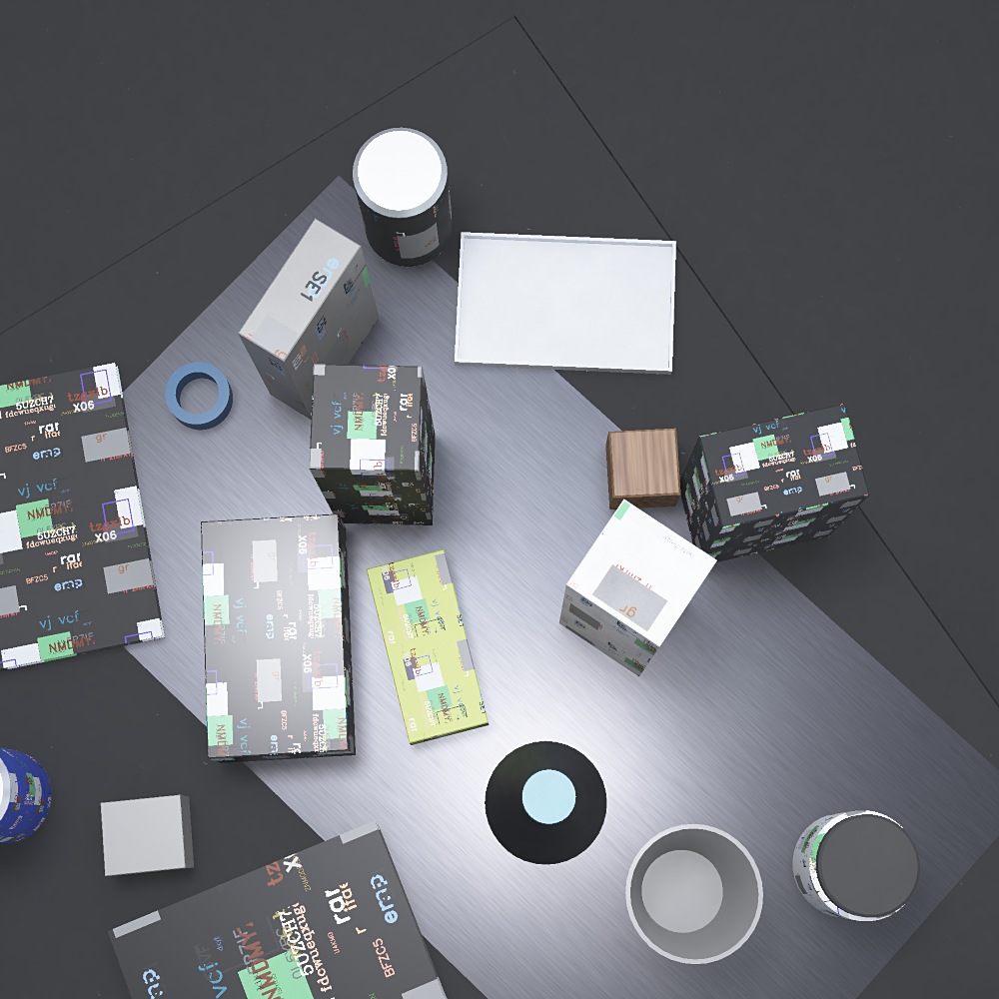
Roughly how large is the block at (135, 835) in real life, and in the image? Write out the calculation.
True size ≈ 6.0 cm
Edge pixels: (103, 839), (191, 830)
Size in the image = √((191 - 103)² + (839 - 830)²) = 88 px
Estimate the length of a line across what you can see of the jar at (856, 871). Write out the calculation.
True size ≈ 7.0 cm
Edge pixels: (856, 811), (856, 919)
Size in the image = 919 - 811 = 108 px
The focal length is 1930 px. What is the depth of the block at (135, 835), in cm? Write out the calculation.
Depth = focal length × true size / size in the image = 1930 × 6.0 / 88 = 131.6 cm
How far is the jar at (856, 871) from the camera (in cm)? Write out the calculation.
Depth = focal length × true size / size in the image = 1930 × 7.0 / 108 = 125.1 cm
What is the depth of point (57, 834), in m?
1.381
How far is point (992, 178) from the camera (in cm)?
211.3
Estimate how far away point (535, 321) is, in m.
1.444
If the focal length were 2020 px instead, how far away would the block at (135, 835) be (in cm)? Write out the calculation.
Depth = focal length × true size / size in the image = 2020 × 6.0 / 88 = 137.7 cm
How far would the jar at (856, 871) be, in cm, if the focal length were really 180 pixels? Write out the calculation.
Depth = focal length × true size / size in the image = 180 × 7.0 / 108 = 11.7 cm
